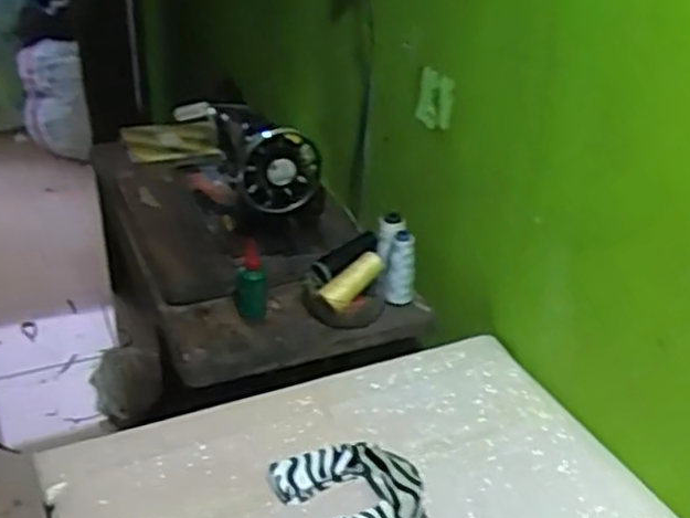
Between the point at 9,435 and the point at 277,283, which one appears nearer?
the point at 277,283

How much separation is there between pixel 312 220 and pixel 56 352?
1.103 m

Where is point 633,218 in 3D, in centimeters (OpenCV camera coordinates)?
(31.7, -4.5, 83.5)

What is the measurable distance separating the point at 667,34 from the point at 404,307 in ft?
1.778

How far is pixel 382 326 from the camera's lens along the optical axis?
3.616ft

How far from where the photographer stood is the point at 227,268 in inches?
45.81

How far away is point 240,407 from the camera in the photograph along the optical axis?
0.916 meters

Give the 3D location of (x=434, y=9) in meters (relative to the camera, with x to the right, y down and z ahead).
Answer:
(0.133, -0.372, 1.130)

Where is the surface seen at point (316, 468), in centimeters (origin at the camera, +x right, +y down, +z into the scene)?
(-3.2, 23.2, 83.6)

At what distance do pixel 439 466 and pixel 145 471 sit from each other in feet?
1.080

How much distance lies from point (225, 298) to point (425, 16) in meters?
0.523

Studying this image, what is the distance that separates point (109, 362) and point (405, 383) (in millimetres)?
1177

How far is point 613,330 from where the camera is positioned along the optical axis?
899 mm

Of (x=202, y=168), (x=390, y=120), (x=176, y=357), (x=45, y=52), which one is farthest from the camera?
(x=45, y=52)

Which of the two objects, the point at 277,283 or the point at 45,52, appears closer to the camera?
the point at 277,283

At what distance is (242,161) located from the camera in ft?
3.638

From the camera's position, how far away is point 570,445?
0.902 metres

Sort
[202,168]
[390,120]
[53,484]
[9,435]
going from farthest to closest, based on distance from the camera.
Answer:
[9,435] > [202,168] > [390,120] > [53,484]

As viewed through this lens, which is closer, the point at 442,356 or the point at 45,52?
the point at 442,356

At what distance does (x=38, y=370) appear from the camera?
2.038 m

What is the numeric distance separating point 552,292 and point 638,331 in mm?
168

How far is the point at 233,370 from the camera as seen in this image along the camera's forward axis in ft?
3.381

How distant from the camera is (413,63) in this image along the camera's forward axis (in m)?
1.175
